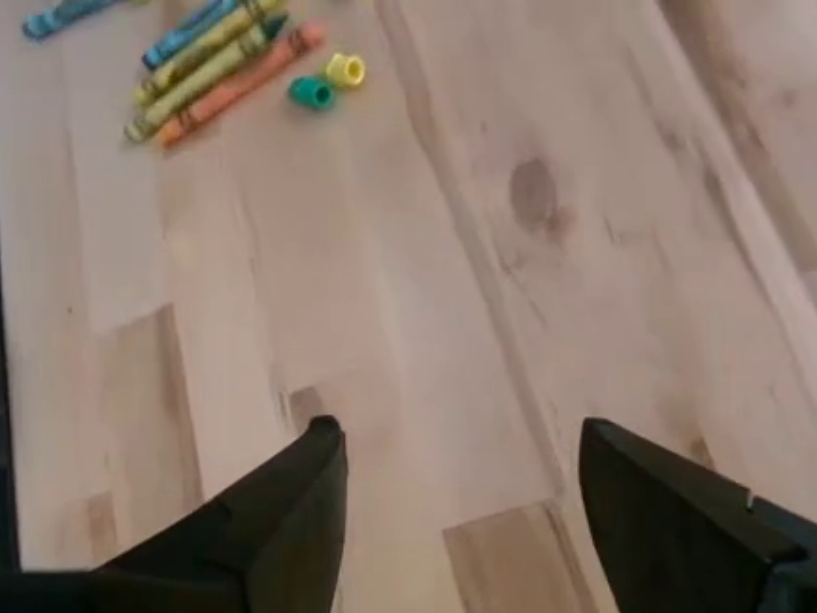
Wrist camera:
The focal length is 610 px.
Input: In a right-to-left scan of the image, is the yellow-green crayon at (250, 44) met after or before the midpoint?
Output: after
Input: Pulling the yellow crayon at (150, 91) to centre it in the picture: is the trailing edge its left or right side?
Output: left
Input: When the orange crayon at (304, 38) is pulled away from the yellow crayon at (150, 91), which side of the orange crayon at (304, 38) goes first, left or right?
Output: right
